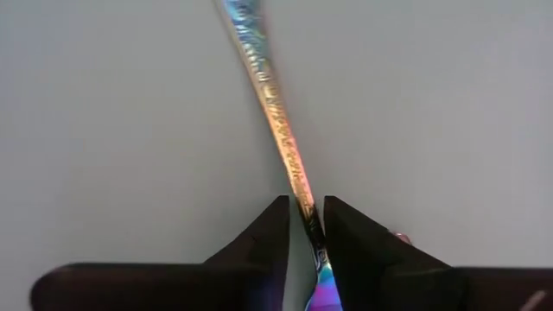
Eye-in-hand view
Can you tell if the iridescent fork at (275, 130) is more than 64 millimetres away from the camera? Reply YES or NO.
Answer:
YES
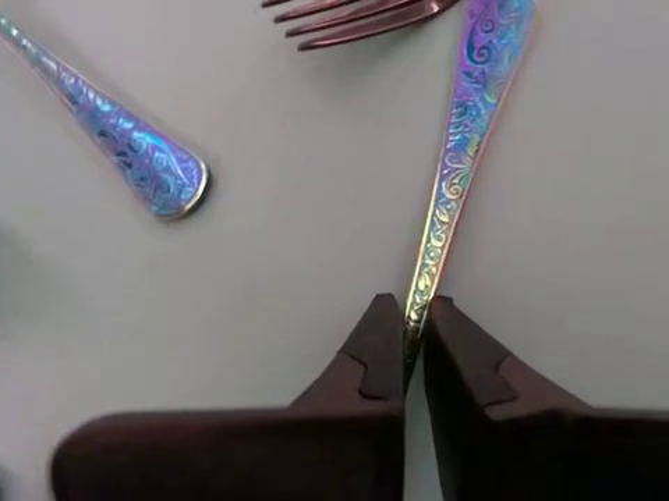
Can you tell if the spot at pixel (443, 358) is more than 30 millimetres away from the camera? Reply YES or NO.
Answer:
YES
